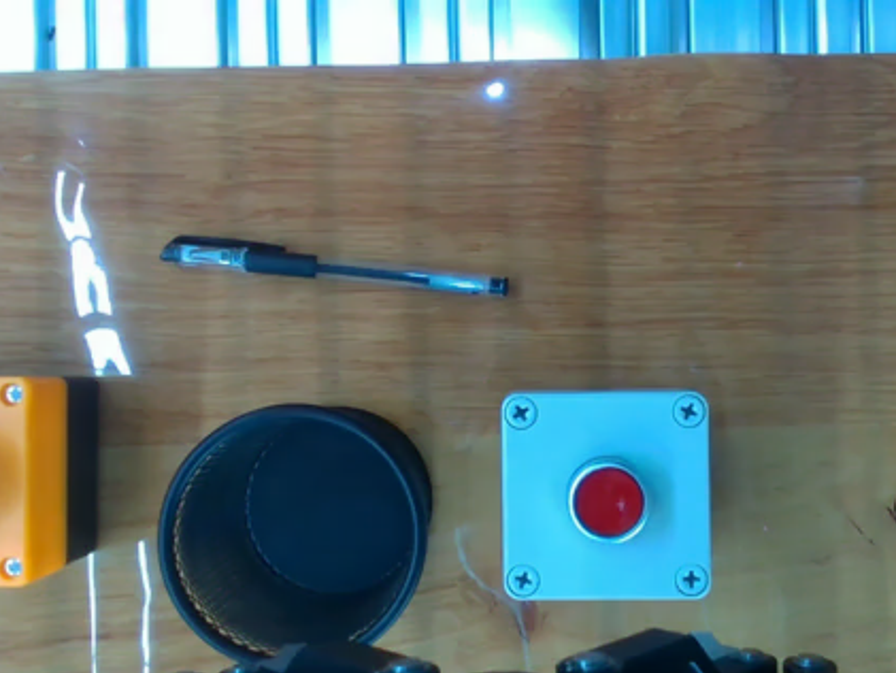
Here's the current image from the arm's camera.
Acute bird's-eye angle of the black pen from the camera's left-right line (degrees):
6 deg
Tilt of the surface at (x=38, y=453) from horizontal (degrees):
86 deg
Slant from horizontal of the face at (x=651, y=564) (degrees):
2 deg
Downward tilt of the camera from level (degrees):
86 deg
